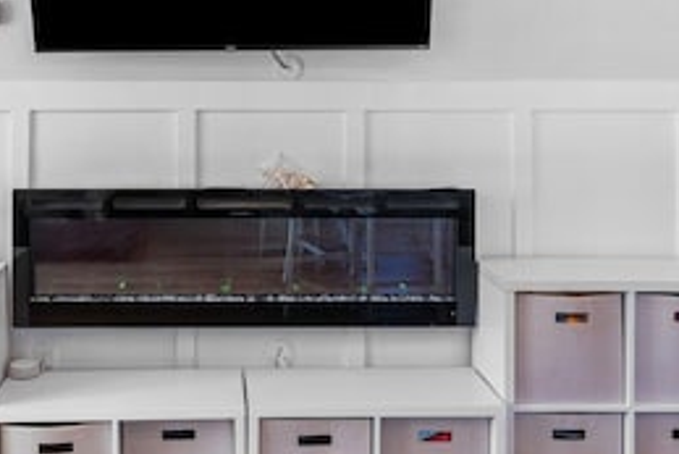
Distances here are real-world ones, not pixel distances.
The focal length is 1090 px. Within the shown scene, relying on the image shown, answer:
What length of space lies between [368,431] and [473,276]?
25.2 inches

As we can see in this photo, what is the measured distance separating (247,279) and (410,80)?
2.72 ft

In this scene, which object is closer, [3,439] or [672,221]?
[3,439]

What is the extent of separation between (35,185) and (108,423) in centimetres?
85

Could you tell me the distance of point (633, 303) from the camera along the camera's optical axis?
3.25 m

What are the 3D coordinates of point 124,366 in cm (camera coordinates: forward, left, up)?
(354, 70, -44)

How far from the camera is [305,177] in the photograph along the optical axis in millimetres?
3472

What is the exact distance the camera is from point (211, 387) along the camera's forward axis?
129 inches

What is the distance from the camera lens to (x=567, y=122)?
142 inches

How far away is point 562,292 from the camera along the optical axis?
3249 millimetres

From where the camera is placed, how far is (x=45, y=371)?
137 inches

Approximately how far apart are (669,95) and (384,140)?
941 mm

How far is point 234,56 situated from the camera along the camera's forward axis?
350 cm

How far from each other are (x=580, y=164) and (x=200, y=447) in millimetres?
1517

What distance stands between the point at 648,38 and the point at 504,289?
3.41 feet

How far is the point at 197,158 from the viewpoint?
350 centimetres

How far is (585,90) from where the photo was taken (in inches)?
141

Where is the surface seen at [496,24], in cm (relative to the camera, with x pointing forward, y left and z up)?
(356, -51, 66)

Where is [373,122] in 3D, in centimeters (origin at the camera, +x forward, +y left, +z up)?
(355, -11, 34)
